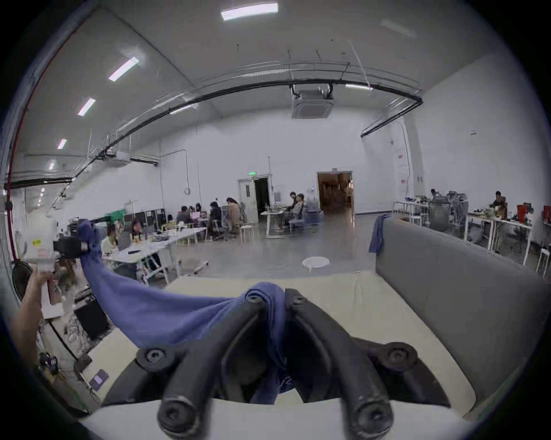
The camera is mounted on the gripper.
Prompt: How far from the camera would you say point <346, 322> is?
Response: 78 cm

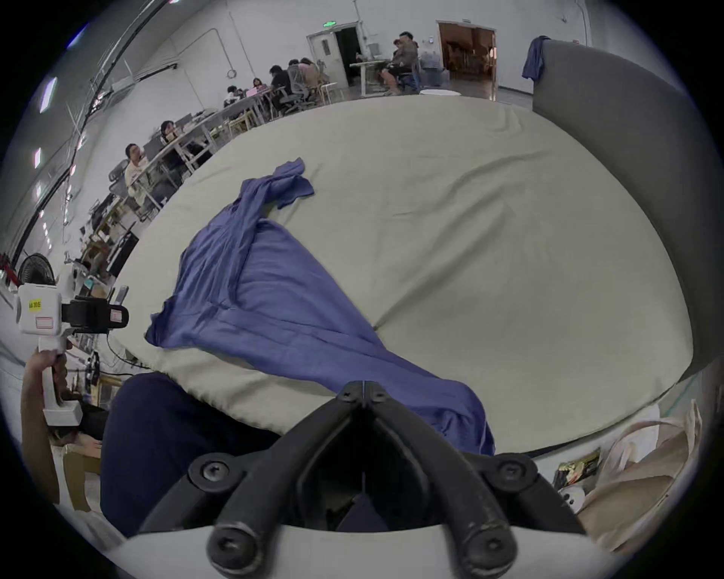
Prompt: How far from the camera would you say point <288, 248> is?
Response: 33 cm

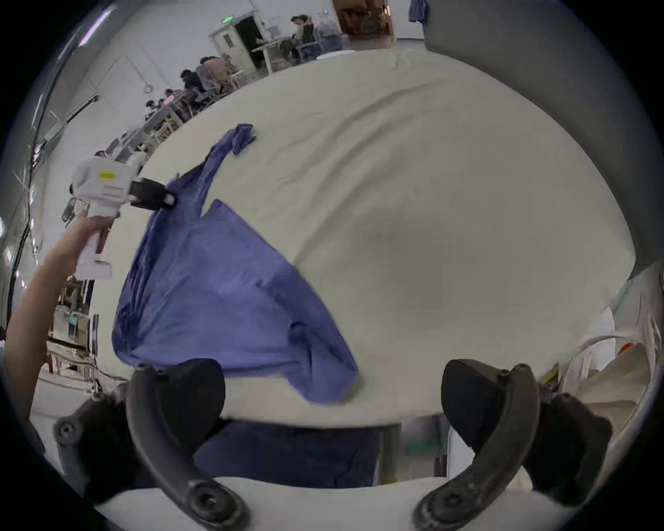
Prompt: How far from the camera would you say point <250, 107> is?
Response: 51 cm

